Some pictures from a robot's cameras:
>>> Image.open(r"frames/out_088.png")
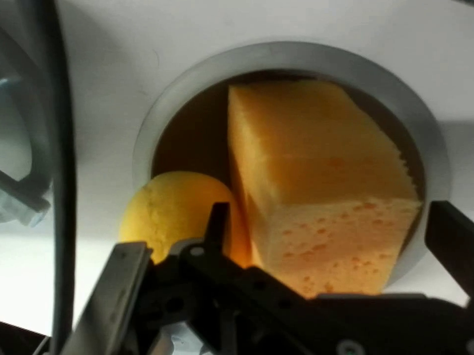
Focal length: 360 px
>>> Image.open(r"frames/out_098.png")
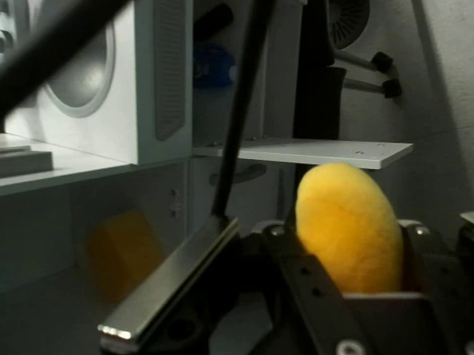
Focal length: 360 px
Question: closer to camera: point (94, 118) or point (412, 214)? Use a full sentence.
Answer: From the camera's viewpoint, the closer of point (94, 118) and point (412, 214) is point (94, 118).

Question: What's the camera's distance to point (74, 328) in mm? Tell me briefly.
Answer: Point (74, 328) sits 529 millimeters from the camera.

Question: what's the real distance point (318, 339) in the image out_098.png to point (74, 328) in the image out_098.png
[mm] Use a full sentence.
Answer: In the real scene, point (318, 339) in the image out_098.png and point (74, 328) in the image out_098.png are separated by 549 millimeters, point to point.

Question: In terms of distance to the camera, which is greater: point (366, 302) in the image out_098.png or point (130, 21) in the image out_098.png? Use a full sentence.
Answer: Depth comparison of point (366, 302) in the image out_098.png and point (130, 21) in the image out_098.png: the farther is point (130, 21) in the image out_098.png.

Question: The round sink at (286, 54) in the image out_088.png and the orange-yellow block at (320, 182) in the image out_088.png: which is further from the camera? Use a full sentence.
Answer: When the round sink at (286, 54) in the image out_088.png and the orange-yellow block at (320, 182) in the image out_088.png are compared by camera distance, the farther is the round sink.

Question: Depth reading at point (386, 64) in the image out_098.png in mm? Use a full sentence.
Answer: The distance from the camera to point (386, 64) in the image out_098.png is 1046 millimeters.

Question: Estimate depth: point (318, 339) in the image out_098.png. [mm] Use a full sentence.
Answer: Relative to the camera, point (318, 339) in the image out_098.png sits at a depth of 71 millimeters.

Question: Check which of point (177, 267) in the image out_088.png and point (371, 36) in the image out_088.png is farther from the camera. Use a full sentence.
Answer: Checking point (177, 267) in the image out_088.png against point (371, 36) in the image out_088.png, the farther from the camera turns out to be point (371, 36) in the image out_088.png.

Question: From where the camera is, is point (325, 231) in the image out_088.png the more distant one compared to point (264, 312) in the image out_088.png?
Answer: Yes.

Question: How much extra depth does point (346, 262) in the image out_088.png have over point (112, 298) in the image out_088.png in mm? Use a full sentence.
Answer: Along the optical axis, point (346, 262) in the image out_088.png is offset behind point (112, 298) in the image out_088.png by 45 millimeters.

